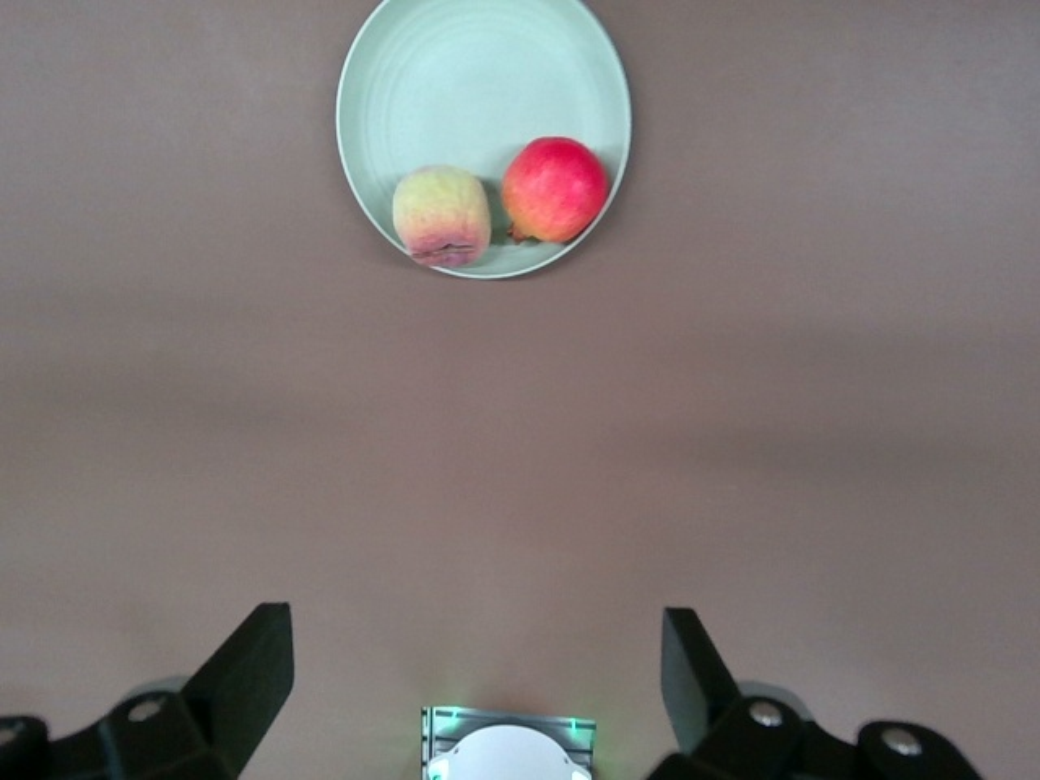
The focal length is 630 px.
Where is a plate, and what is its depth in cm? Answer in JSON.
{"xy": [472, 65], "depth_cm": 48.9}
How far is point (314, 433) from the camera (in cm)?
60.1
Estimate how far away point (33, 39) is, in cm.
50.1
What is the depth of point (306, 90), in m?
0.503
